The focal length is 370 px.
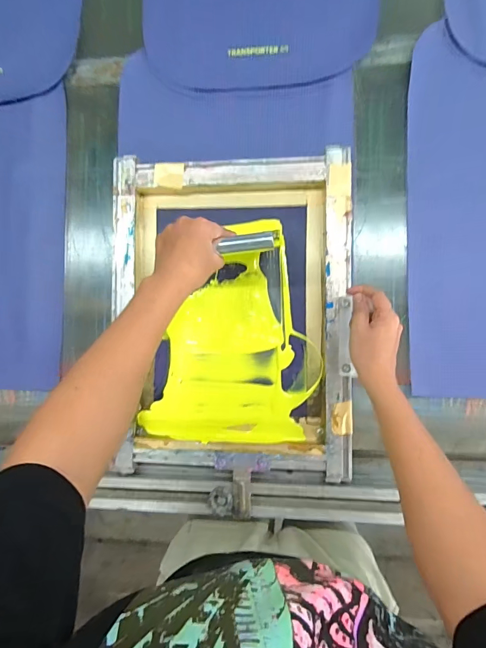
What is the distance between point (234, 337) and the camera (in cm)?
60.8

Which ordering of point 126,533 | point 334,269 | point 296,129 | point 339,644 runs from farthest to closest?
point 126,533, point 296,129, point 334,269, point 339,644

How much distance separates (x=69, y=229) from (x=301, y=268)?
39.9cm

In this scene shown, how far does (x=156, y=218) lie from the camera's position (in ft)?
2.064

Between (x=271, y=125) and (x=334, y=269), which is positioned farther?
(x=271, y=125)

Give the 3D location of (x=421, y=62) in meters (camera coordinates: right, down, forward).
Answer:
(0.298, -0.437, 0.640)

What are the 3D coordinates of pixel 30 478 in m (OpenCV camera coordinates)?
(-0.157, 0.114, 0.273)

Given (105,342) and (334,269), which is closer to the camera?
(105,342)

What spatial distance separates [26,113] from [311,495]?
2.598ft

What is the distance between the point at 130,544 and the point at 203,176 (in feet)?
4.662

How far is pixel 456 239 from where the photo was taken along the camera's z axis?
0.674m

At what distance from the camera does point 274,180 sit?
59.5 centimetres

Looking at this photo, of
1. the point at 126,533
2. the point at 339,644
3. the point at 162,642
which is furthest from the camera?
the point at 126,533

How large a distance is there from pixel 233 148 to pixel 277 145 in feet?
0.262

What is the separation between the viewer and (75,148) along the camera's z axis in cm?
64.8

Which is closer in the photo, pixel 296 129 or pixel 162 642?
pixel 162 642

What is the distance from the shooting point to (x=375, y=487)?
553 mm

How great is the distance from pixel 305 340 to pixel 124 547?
1309 mm

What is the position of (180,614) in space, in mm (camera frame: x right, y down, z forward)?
(-47, 219, 275)

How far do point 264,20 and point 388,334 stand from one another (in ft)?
1.927

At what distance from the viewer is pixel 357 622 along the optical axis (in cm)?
33.0

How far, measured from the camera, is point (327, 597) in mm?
321

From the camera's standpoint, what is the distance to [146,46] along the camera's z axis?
627 millimetres
